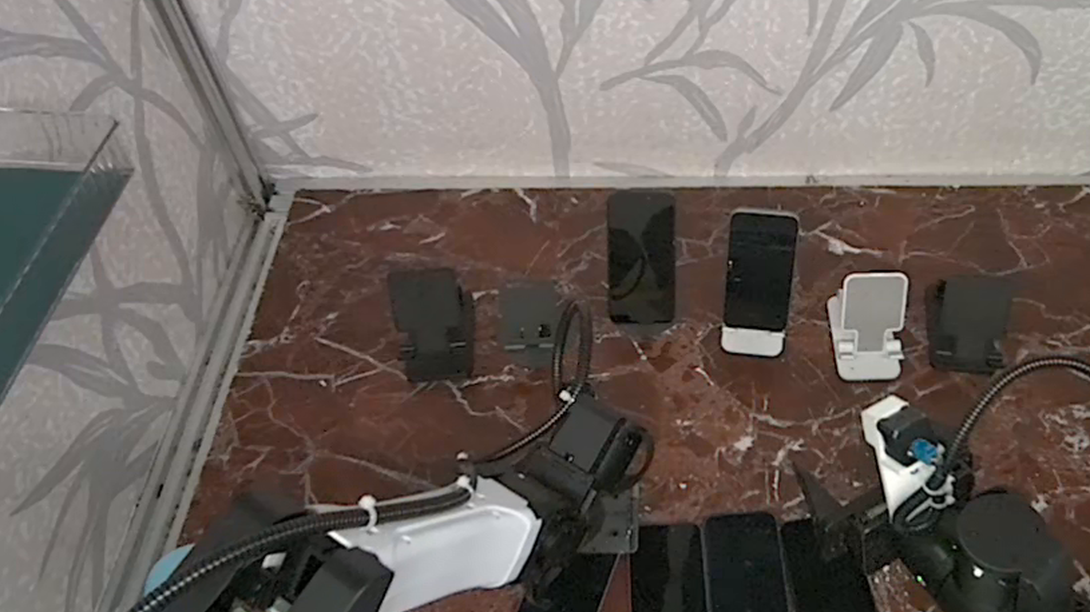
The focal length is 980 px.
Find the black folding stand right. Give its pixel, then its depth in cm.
(968, 314), 103.7 cm
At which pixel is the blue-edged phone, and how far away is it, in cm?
(745, 548), 92.6 cm
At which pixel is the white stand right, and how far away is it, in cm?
(869, 317), 103.7 cm
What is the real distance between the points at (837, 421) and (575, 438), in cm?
37.4
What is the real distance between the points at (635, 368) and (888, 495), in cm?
40.8
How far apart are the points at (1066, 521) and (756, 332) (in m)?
0.36
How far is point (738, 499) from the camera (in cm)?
97.5
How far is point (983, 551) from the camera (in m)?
0.63
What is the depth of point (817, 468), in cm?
99.7
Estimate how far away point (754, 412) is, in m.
1.04
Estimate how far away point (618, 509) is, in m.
0.87
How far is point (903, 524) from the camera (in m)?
0.72
